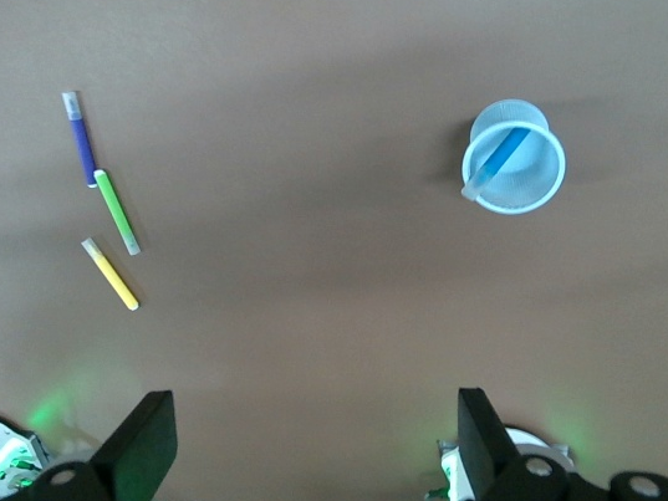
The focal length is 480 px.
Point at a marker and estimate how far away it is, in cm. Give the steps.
Position in the image: (90, 245)
Opposite edges: (86, 240), (136, 308)
Size in the image = √((136 − 86)² + (308 − 240)²) = 84 px
Real size ≈ 13.0 cm
Depth = focal length × real size / size in the image = 480 × 13.0 / 84 = 74.3 cm
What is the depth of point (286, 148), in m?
0.590
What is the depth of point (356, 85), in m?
0.537
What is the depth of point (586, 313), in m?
0.594
